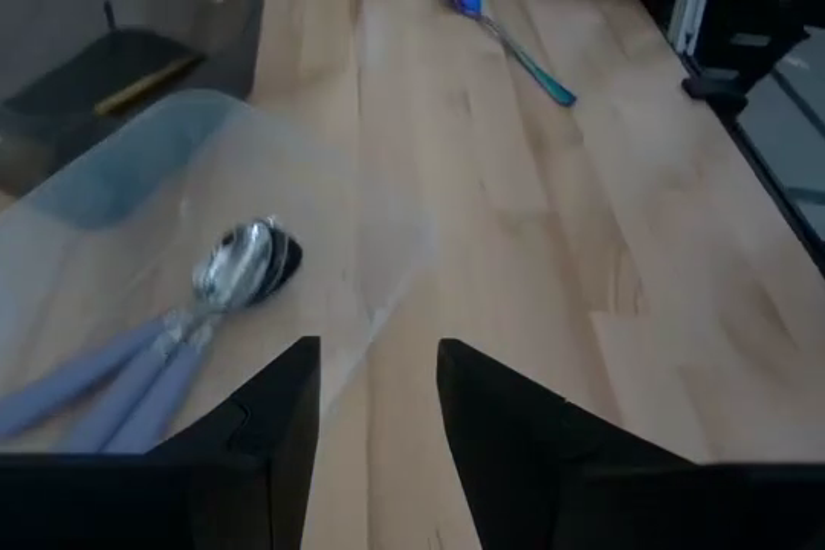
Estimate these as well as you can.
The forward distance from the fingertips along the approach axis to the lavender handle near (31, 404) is 0.082 m.
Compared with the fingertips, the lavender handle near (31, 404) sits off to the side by 0.143 m to the left.
